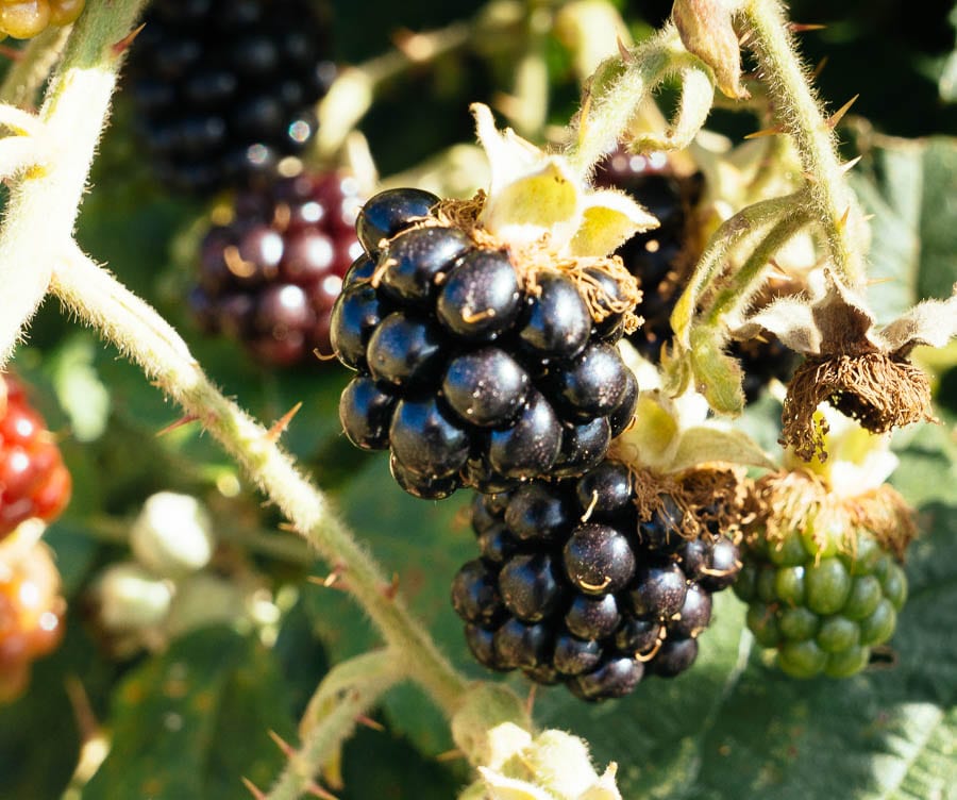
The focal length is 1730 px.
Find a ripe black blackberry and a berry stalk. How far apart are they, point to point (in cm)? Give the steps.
Ripe black blackberry: at (472, 357), depth ≈ 11.1 cm
Berry stalk: at (255, 459), depth ≈ 12.6 cm
Difference across the image ≈ 1.7 cm
Depth difference = 12.6 - 11.1 = 1.5 cm
Straight-line distance = √(difference across the image² + depth difference²) = √(1.7² + 1.5²) = 2.3 cm
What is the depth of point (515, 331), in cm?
11.2
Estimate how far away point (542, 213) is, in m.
0.114
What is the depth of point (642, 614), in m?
0.123
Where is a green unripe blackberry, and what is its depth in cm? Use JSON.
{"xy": [820, 601], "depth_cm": 13.2}
